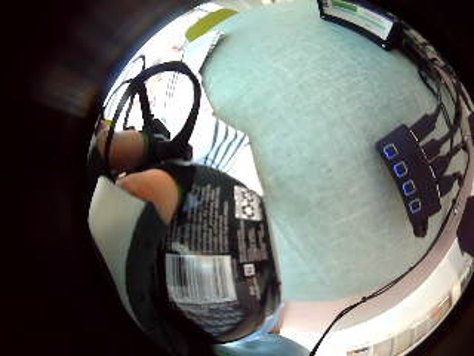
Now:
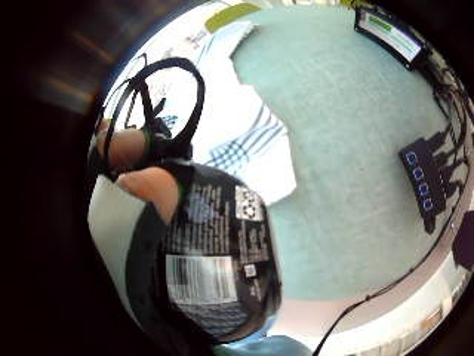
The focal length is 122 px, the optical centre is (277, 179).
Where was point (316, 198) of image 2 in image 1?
[285, 204]
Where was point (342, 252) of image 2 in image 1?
[323, 256]
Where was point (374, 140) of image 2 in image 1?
[342, 136]
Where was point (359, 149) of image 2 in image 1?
[325, 148]
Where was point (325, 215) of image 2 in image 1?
[296, 221]
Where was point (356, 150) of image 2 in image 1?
[321, 150]
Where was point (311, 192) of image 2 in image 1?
[279, 198]
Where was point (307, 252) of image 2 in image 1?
[287, 257]
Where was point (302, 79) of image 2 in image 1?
[261, 82]
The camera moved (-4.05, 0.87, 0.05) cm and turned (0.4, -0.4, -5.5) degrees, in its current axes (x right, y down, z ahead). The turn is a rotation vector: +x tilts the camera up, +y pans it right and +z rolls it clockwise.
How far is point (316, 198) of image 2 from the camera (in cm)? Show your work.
Match in image 1: (285, 204)
Lens distortion: small
With the camera's turn undone = (285, 204) rotated by (-0.4, 0.4, 5.5) degrees = (283, 206)
Shift in x = 283 - 316 = -33 px
Pixels from centre = 283 - 277 = 6 px
Depth = (focal length * move right - pixels from centre * move ahead) / shift = (122 * (-4.05) - 6 * 0.05) / (-33) = (-494.1 - 0.3) / (-33) = -494.4 / (-33) = 15.0 cm
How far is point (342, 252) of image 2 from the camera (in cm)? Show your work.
Match in image 1: (323, 256)
Lens distortion: too large to triangulate
Depth by eye ≈ 13.9 cm
